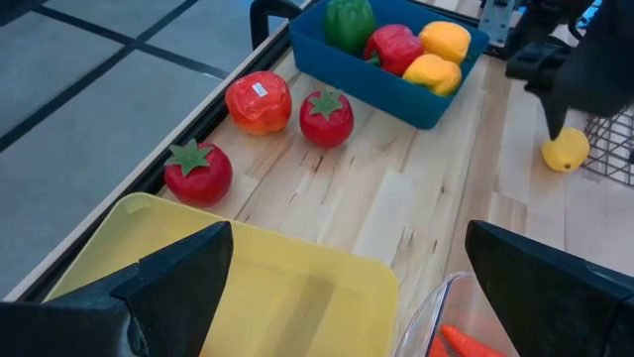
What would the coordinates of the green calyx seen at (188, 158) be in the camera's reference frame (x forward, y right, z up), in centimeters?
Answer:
(31.7, -13.0, 2.3)
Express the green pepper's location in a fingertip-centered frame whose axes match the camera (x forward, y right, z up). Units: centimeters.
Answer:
(36.2, 3.3, 25.1)
